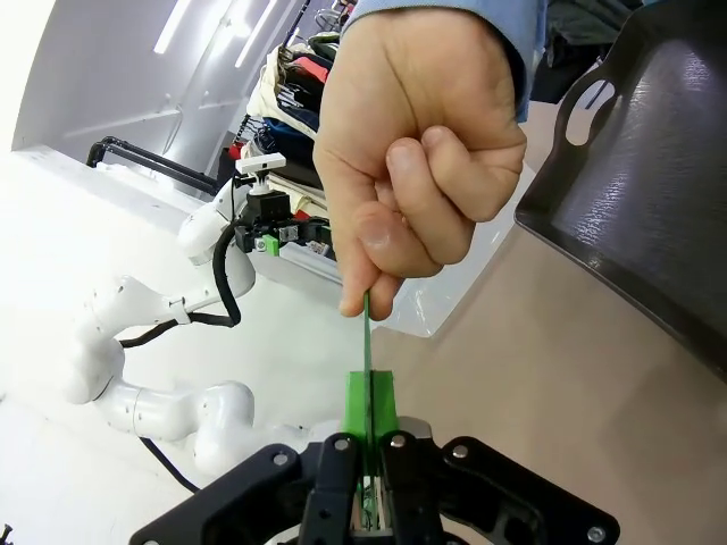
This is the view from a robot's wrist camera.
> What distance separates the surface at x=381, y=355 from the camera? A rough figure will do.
It's roughly 77 cm from the lens.
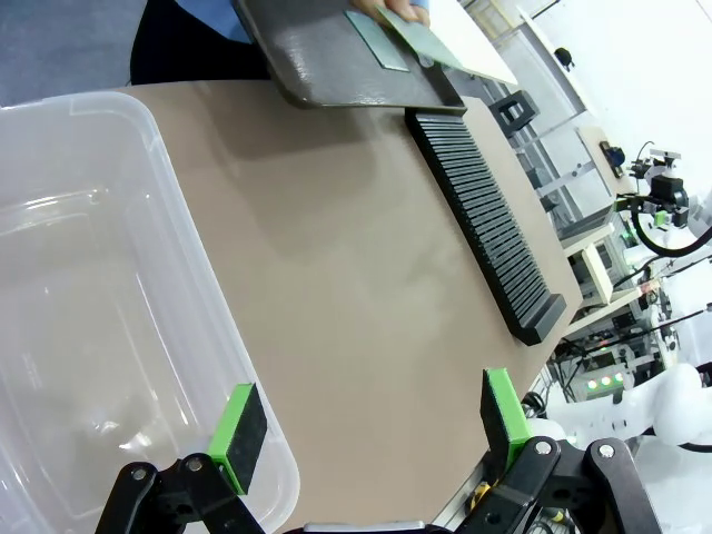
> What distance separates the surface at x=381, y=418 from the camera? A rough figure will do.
It's roughly 43 cm from the lens.
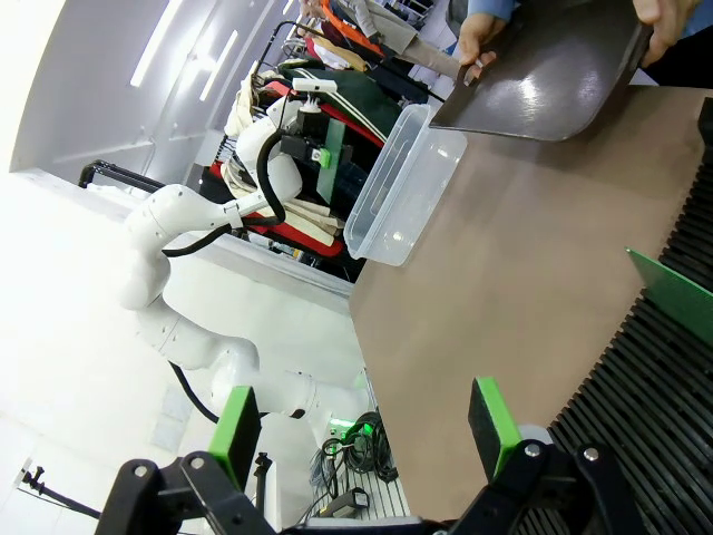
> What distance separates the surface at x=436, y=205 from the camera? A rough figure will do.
It's roughly 76 cm from the lens.
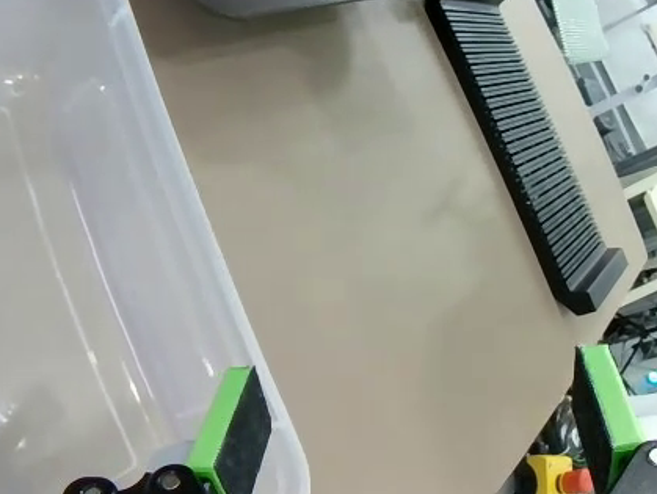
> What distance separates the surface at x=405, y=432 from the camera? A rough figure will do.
It's roughly 45 cm from the lens.
